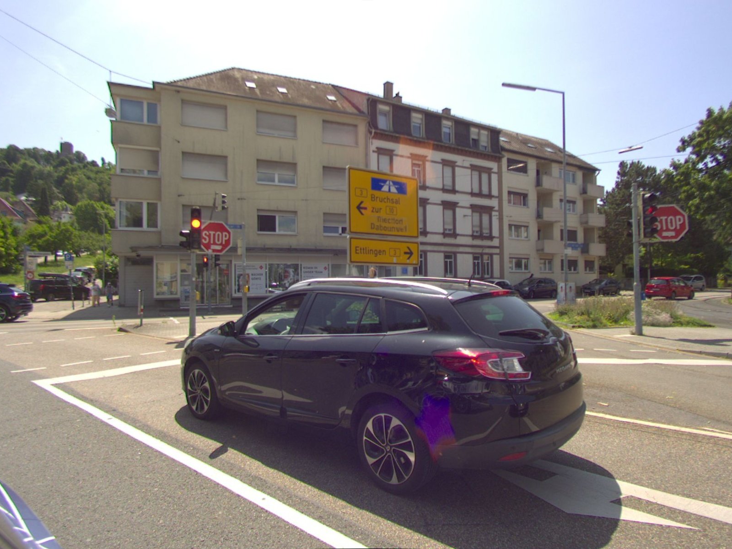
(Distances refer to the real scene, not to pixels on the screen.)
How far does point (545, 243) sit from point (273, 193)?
79.1 feet

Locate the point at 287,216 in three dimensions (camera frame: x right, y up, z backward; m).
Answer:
(-4.89, 3.58, -28.73)

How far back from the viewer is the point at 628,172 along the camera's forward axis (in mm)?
51284

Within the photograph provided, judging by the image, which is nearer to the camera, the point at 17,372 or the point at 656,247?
the point at 17,372

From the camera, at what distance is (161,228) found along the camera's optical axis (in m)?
25.7

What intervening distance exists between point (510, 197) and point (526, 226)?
9.70ft

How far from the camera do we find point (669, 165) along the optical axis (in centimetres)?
3386

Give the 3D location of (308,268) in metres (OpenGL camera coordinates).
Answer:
(-3.61, 0.38, -28.52)

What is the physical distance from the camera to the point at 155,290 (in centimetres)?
2504

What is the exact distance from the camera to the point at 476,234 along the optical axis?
1441 inches

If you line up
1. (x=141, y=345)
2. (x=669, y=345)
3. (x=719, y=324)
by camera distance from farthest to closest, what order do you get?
1. (x=719, y=324)
2. (x=141, y=345)
3. (x=669, y=345)

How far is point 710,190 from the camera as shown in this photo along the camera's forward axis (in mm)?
30214

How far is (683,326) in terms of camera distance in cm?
1326

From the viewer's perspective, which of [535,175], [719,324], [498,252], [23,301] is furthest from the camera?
[535,175]

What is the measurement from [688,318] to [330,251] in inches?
795

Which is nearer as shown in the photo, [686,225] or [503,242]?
[686,225]

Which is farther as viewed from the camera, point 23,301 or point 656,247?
point 656,247

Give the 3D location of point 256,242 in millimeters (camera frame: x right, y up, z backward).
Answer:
(-6621, 1878, -27638)

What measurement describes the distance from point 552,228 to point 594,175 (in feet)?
28.6

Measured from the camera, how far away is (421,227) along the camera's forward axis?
9.02 m

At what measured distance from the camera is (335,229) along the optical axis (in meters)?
33.9

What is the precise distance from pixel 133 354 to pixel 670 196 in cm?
5628

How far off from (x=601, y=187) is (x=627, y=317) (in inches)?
1376
